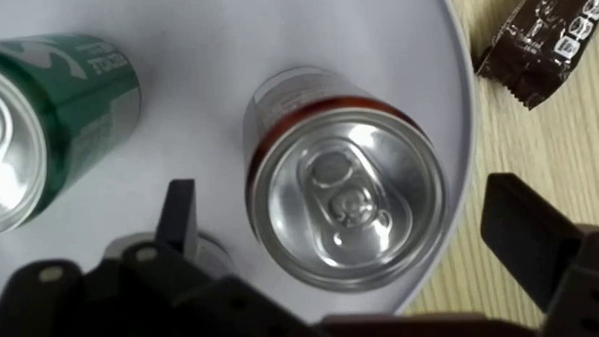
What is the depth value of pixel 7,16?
approximately 23 cm
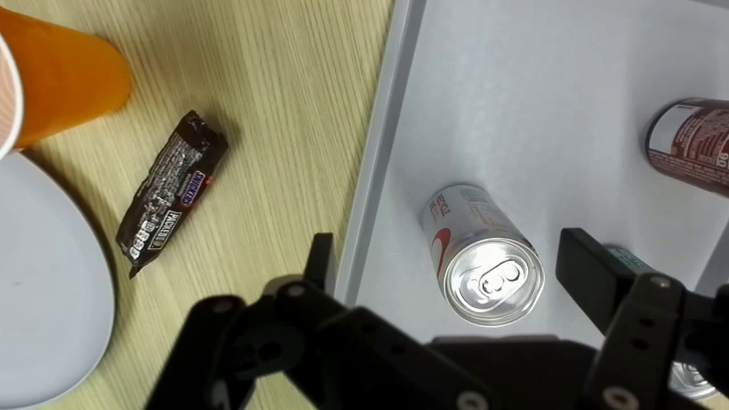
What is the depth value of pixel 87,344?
approximately 36 cm
